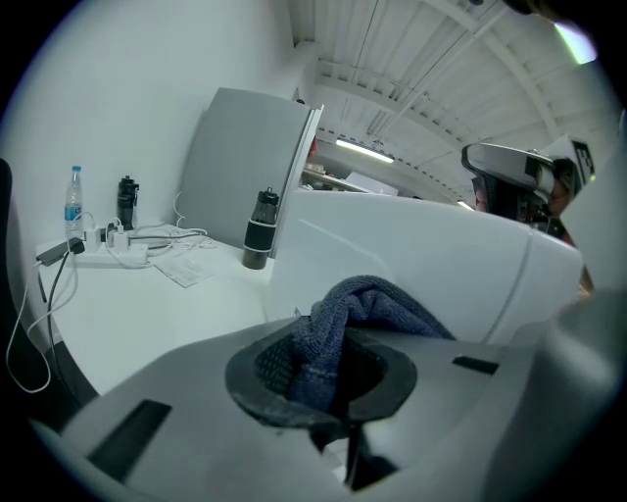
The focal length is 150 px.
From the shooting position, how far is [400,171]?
324.7cm

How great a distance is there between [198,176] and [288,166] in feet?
1.417

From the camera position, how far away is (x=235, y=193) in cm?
60.6

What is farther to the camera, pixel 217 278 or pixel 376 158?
pixel 376 158

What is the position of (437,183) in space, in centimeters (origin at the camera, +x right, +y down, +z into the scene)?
(325.4, -165.7, 311.6)

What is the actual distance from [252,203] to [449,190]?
490.1 cm

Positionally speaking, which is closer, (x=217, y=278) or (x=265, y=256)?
(x=217, y=278)

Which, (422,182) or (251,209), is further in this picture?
(422,182)

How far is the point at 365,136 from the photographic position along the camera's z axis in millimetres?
2632

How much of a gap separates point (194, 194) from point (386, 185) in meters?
4.305

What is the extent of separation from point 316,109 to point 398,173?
374.2 cm

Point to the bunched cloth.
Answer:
(368, 304)

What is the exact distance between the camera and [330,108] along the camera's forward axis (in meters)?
2.079

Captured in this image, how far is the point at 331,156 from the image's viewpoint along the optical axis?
333.7 centimetres

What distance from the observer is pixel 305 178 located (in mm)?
3230

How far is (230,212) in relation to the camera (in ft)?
2.039

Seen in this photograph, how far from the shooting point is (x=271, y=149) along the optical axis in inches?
23.04

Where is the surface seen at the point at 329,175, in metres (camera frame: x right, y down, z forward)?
(0.323, -1.566, 3.121)
